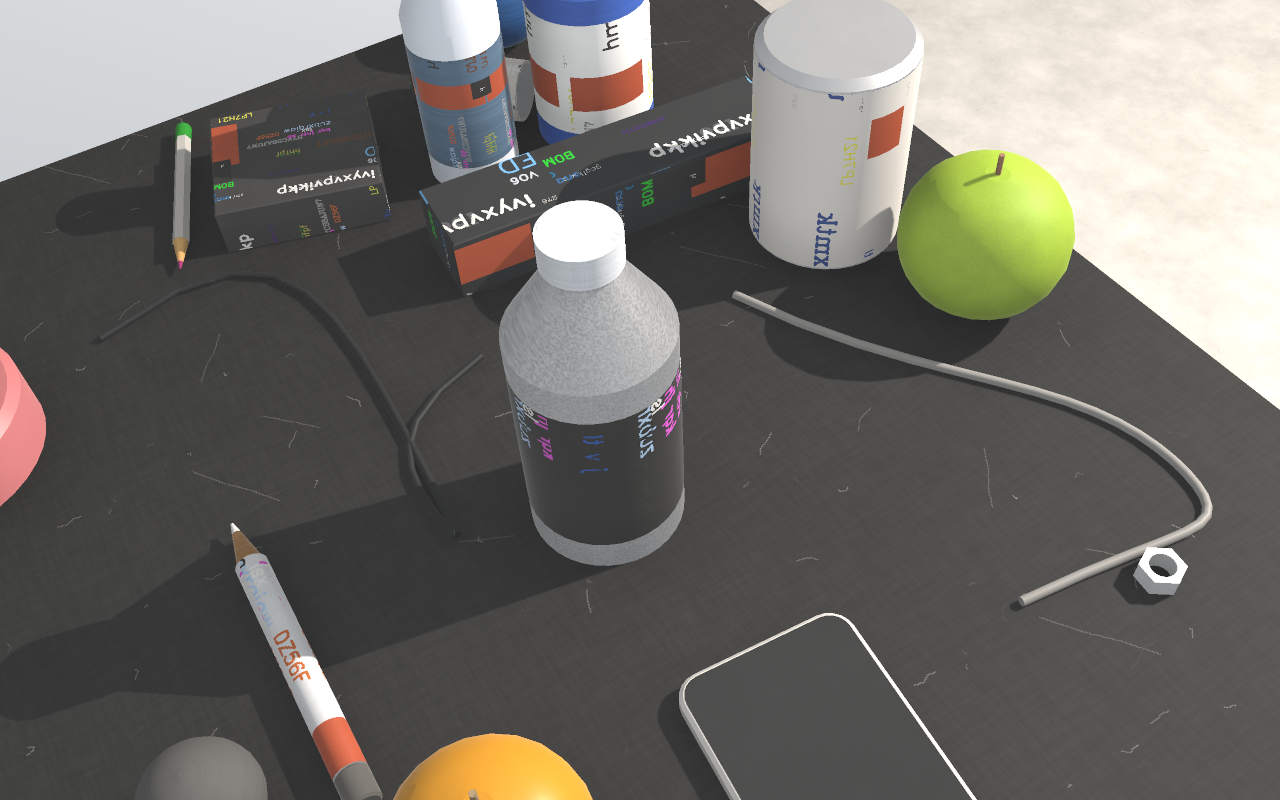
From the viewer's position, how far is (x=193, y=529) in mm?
523

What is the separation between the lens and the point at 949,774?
1.416ft

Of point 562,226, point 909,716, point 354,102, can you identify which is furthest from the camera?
point 354,102

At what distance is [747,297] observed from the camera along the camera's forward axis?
591 millimetres

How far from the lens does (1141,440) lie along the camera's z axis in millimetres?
529

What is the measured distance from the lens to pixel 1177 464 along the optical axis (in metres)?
0.52

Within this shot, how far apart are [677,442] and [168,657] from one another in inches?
8.44

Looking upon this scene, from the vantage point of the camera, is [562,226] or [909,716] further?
[909,716]

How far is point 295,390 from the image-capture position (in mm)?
571

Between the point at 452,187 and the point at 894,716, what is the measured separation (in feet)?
1.06

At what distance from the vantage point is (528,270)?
61.3 cm

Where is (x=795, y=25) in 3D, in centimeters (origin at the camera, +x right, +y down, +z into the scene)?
(6.9, -16.5, 55.0)

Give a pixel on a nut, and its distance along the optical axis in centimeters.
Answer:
(1165, 562), 48.8 centimeters

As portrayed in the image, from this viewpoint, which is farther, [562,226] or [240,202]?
[240,202]

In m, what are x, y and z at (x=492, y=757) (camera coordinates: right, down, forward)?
(-0.046, 0.111, 0.387)

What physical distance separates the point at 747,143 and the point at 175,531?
1.066 feet

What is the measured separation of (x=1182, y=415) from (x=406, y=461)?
336 mm

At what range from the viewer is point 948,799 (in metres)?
0.43
